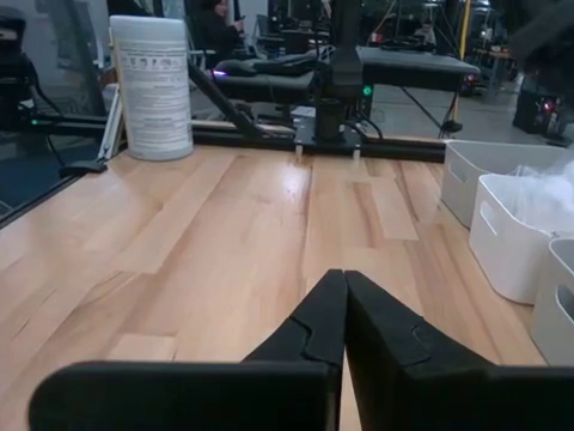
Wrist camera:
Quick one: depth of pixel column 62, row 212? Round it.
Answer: 48 centimeters
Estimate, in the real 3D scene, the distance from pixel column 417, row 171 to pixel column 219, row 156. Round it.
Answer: 35 centimeters
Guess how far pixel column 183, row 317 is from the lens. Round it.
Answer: 32 centimeters
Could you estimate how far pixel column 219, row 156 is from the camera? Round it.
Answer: 69 centimeters
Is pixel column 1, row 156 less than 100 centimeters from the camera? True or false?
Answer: False
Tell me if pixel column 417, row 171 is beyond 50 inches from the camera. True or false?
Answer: False
